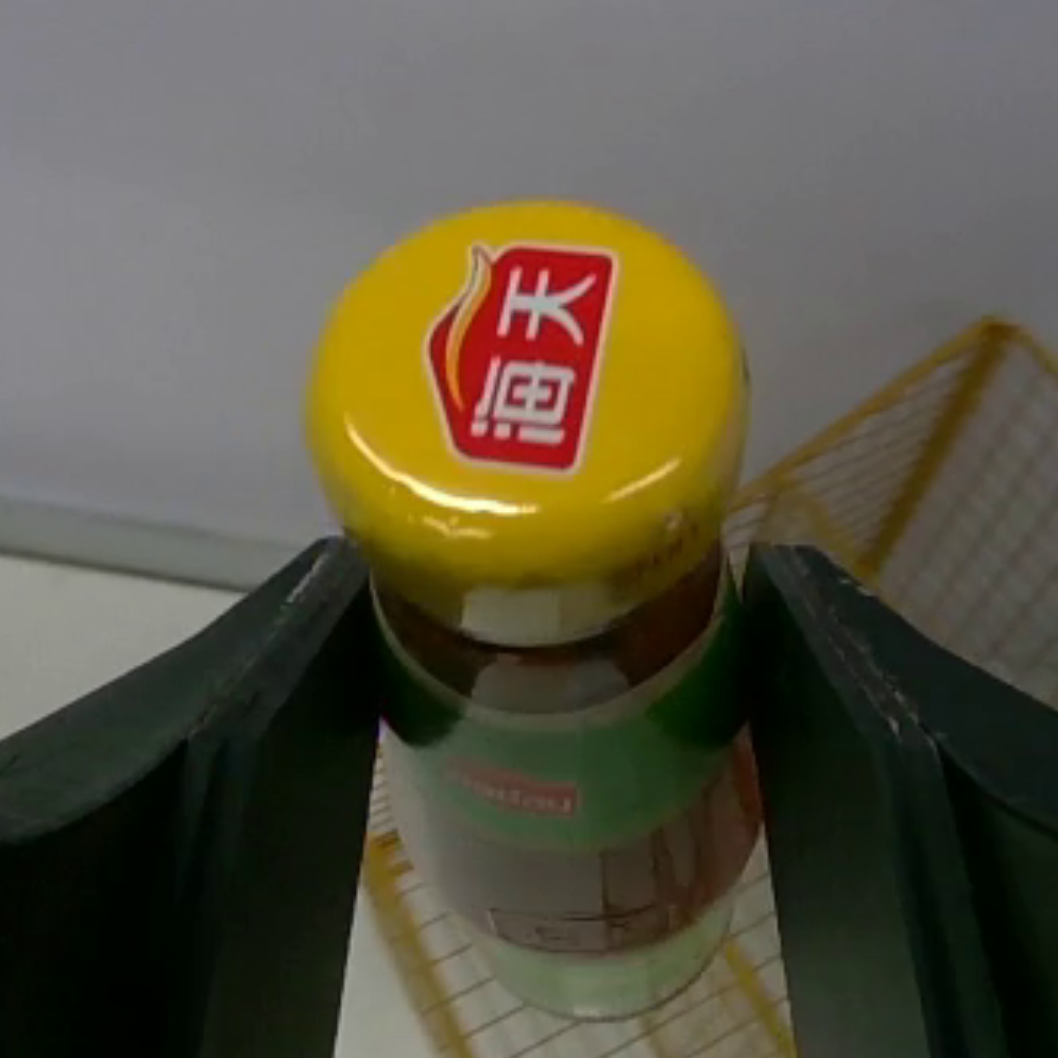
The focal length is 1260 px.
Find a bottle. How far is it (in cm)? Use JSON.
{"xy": [527, 374], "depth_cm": 9.5}
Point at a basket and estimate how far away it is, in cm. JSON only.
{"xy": [979, 492], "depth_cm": 47.3}
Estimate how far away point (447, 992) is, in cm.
45.7
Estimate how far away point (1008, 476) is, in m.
0.464
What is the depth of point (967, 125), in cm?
36.3
